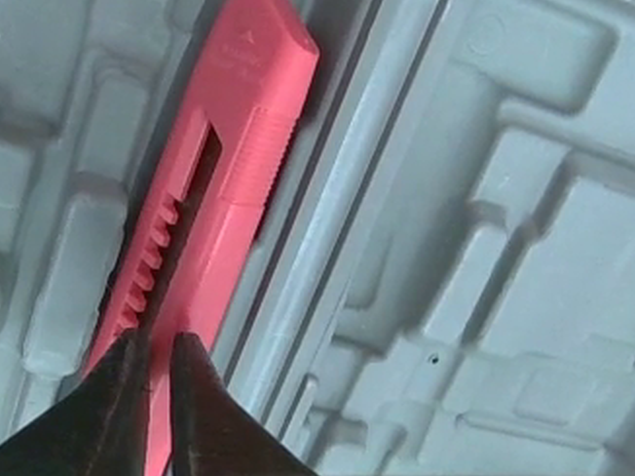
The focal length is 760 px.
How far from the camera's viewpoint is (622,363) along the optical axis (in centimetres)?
20.9

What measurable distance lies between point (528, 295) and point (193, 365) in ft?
0.291

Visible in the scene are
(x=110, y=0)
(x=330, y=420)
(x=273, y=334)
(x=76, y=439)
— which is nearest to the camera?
(x=76, y=439)

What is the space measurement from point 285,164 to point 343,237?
0.019m

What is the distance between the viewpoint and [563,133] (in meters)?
0.172

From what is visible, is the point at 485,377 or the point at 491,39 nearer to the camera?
the point at 491,39

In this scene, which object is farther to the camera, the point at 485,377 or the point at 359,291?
the point at 485,377

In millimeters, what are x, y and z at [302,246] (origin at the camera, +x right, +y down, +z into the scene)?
(-3, 2, 154)

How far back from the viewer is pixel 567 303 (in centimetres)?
18.3

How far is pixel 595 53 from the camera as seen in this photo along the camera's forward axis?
17.0 cm

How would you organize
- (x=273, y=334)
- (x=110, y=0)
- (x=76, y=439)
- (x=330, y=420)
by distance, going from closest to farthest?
(x=76, y=439)
(x=110, y=0)
(x=273, y=334)
(x=330, y=420)

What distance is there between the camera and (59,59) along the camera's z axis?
5.45 inches

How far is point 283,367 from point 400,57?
68 millimetres

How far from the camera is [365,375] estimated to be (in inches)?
7.14

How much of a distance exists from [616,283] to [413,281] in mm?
49

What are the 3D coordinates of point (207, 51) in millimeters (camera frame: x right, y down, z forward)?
(-21, -35, 140)

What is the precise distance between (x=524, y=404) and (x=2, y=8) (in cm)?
15.8

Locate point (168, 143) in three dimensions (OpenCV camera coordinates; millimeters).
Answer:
(-29, -18, 146)

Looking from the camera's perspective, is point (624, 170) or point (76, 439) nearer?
point (76, 439)

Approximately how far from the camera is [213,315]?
148mm

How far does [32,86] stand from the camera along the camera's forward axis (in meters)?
0.138

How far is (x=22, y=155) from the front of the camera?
13.5 cm

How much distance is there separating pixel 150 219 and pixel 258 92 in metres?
0.034
